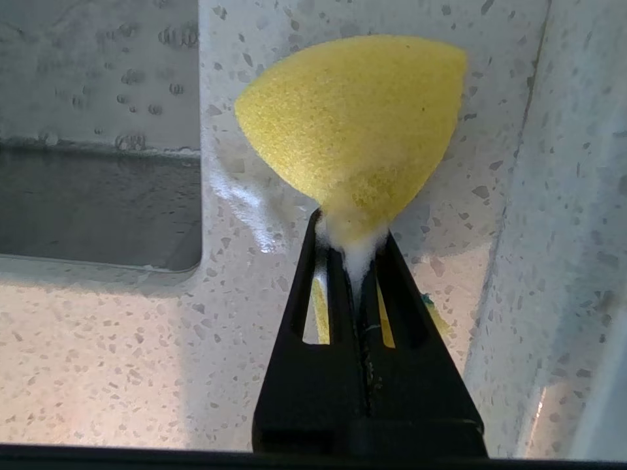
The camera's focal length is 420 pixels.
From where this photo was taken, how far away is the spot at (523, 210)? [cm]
about 12.4 cm

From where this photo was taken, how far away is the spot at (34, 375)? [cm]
about 16.7 cm

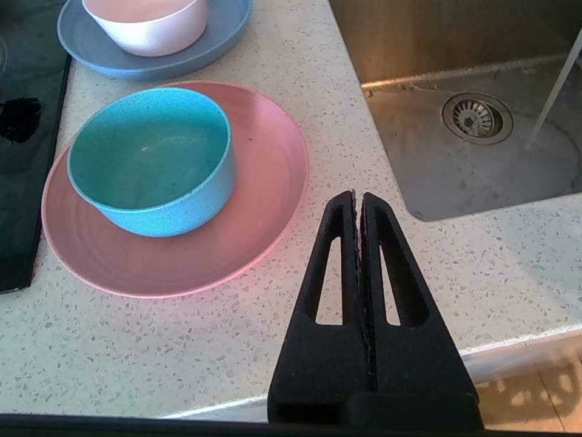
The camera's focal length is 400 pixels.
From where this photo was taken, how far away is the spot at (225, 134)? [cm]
about 30.1 cm

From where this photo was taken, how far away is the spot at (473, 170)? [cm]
about 61.1 cm

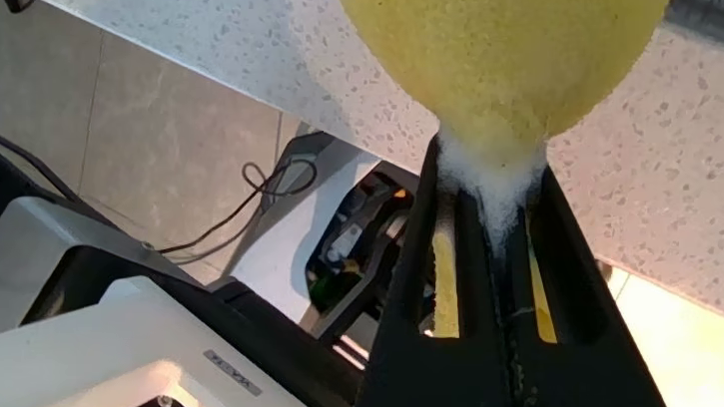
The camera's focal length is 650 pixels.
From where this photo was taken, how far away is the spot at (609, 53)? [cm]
about 9.7 cm

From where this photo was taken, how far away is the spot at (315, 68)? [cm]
about 30.6 cm

